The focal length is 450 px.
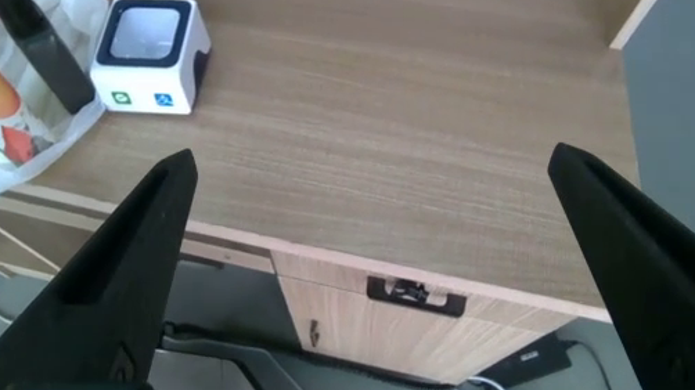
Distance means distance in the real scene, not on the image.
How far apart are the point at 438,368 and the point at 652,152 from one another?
1.045m

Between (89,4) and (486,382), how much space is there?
1.080m

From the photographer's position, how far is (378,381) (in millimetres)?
1048

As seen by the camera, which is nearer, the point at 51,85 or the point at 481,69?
the point at 51,85

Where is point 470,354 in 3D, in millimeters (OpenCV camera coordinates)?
(192, 251, 716)

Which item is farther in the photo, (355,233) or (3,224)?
(3,224)

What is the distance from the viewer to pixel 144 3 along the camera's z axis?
1.555ft

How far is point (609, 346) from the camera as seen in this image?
3.729 ft

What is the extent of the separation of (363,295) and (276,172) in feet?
0.679

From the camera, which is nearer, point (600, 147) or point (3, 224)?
point (600, 147)

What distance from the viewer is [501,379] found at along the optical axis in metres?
1.081

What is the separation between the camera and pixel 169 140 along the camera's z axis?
18.42 inches

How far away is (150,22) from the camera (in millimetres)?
470

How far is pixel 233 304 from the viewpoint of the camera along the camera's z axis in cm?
107.1

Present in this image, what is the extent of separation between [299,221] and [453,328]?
297 millimetres

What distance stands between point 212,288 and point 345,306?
0.568 meters

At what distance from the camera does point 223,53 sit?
52.9 centimetres

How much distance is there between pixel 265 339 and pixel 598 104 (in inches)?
32.59

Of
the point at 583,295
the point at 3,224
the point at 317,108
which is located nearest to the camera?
the point at 583,295

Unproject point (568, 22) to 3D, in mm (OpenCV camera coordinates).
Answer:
(286, -224, 584)

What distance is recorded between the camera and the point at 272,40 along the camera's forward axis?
54.1cm

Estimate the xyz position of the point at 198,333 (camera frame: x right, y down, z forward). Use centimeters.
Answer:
(-34.5, 32.2, 103.6)

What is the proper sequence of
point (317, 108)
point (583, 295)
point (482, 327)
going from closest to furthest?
point (583, 295), point (317, 108), point (482, 327)
